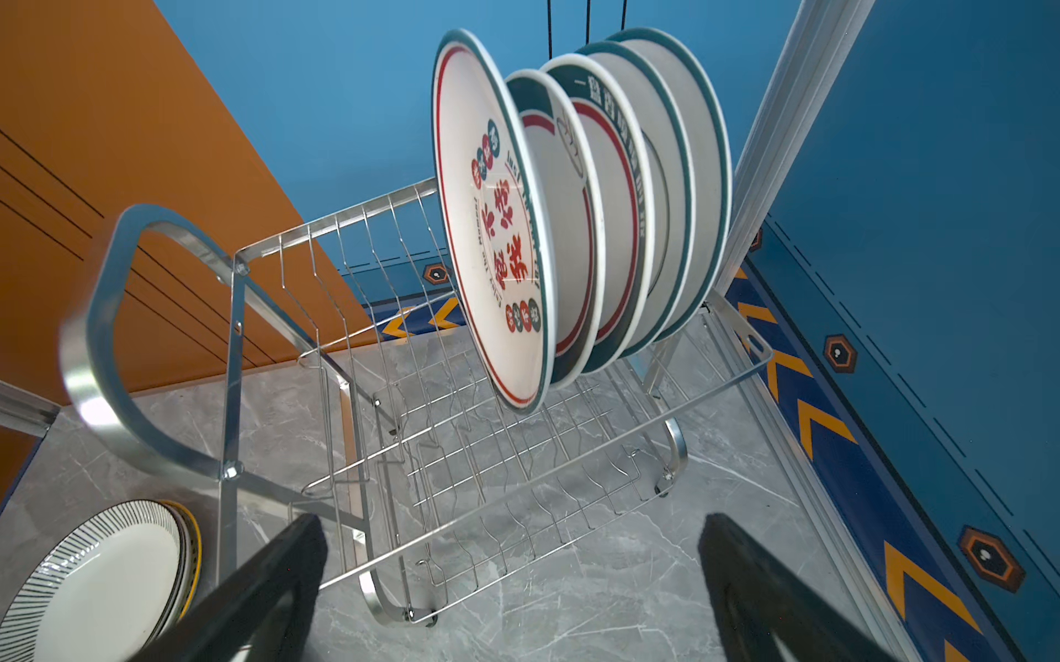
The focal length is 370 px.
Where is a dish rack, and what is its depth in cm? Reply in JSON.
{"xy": [454, 490], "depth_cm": 49.7}
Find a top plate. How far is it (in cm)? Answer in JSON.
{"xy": [664, 51], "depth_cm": 17.5}
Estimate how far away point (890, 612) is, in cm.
41.3
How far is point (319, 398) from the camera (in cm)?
60.3
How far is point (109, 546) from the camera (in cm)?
47.6
